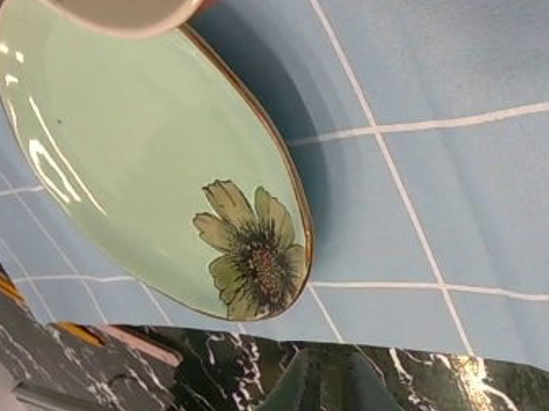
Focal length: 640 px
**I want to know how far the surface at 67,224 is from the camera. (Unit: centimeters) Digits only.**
47.4

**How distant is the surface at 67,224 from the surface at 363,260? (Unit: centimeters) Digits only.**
25.2

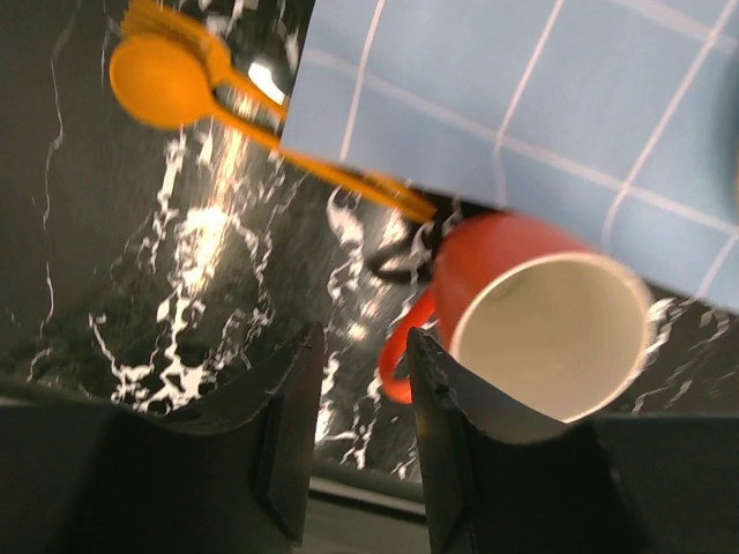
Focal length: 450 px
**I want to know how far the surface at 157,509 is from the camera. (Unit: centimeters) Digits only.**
4.4

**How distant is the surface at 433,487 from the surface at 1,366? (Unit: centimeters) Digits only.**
32.1

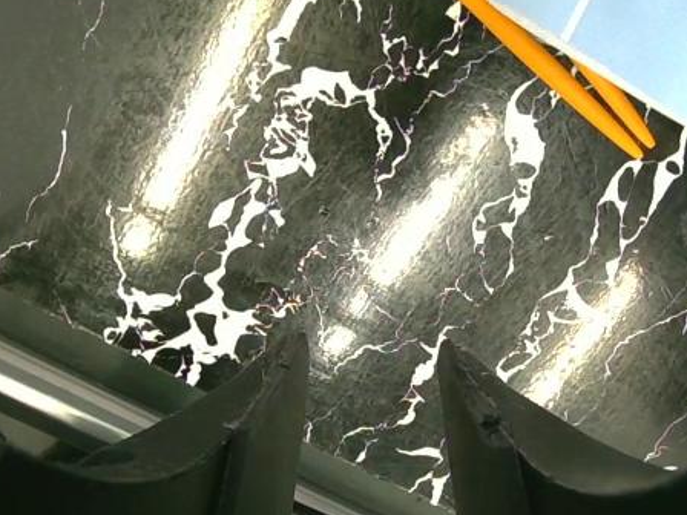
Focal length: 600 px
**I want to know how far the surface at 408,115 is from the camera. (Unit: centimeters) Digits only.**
23.7

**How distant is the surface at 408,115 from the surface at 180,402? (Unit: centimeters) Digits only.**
17.7

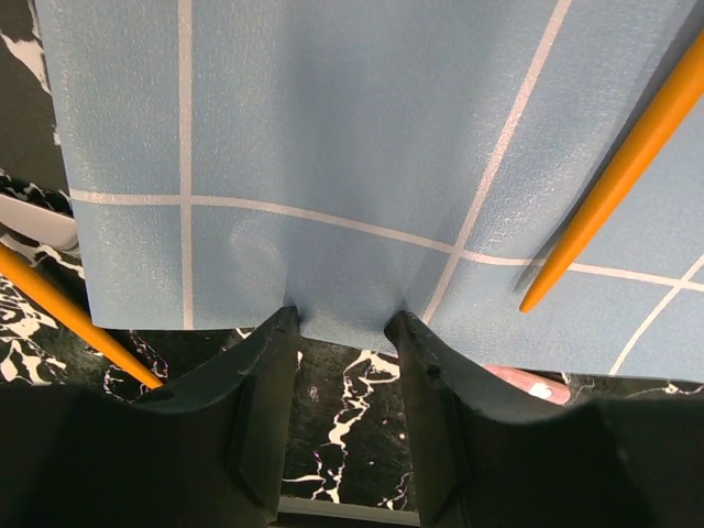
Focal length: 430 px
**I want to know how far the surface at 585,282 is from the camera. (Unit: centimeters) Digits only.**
14.5

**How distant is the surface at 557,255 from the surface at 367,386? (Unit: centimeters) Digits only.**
9.4

